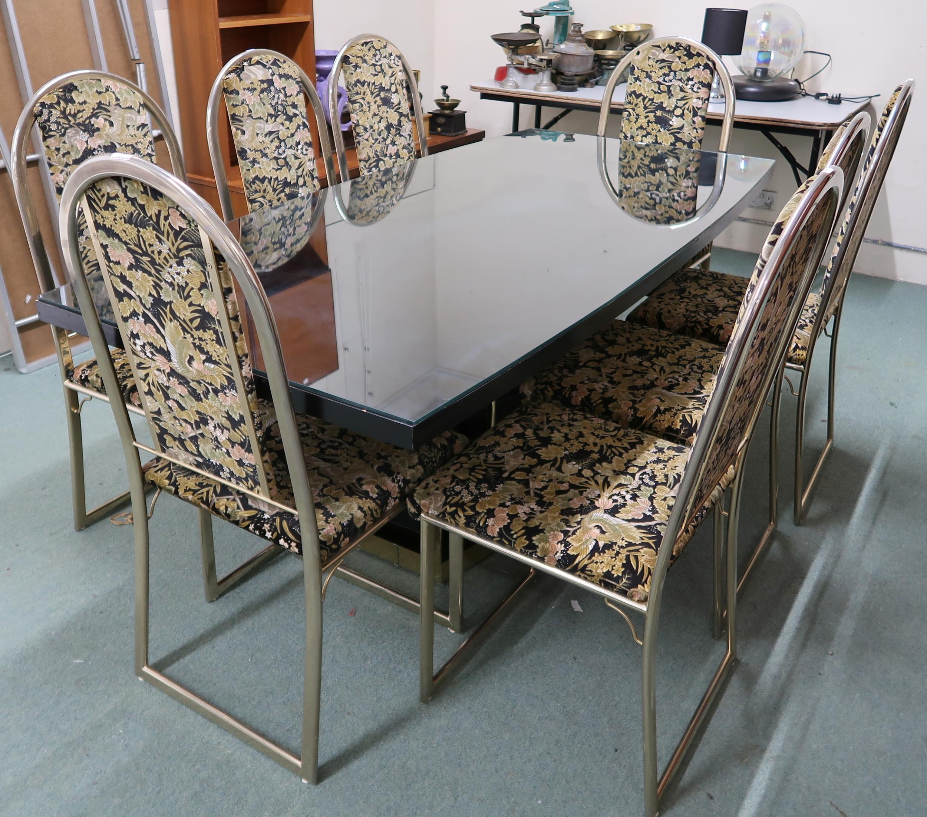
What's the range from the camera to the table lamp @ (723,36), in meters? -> Its depth is about 4.414 m.
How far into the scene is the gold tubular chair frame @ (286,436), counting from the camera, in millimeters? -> Its depth is about 2024 mm.
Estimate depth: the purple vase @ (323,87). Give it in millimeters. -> That's 4394 mm.
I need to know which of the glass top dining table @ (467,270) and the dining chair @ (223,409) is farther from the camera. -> The more distant is the glass top dining table.
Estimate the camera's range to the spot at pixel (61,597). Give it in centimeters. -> It's about 268.3 cm away.
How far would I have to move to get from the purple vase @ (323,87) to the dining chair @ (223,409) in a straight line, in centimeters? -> My estimate is 259.9 cm.
